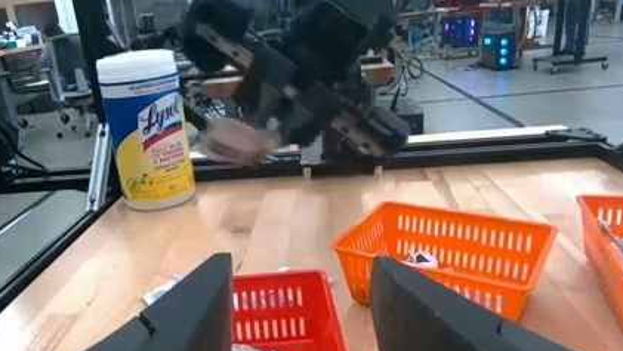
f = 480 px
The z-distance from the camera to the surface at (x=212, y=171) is 818mm.
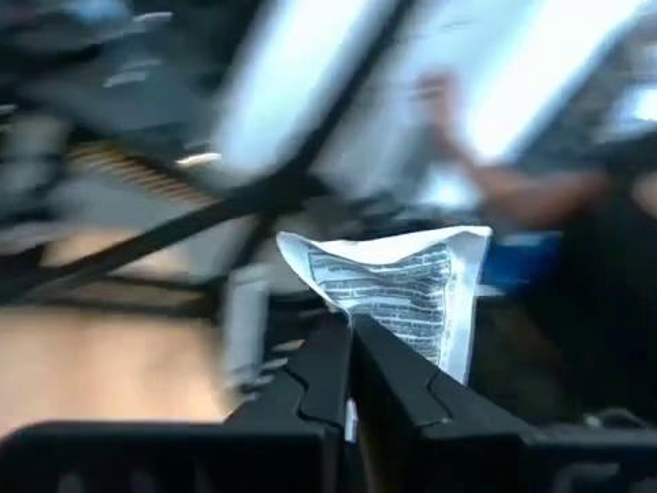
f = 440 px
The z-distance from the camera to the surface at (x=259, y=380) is 577mm.
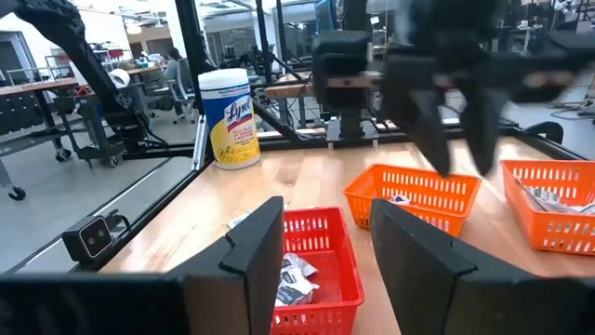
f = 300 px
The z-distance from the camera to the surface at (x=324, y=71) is 240mm.
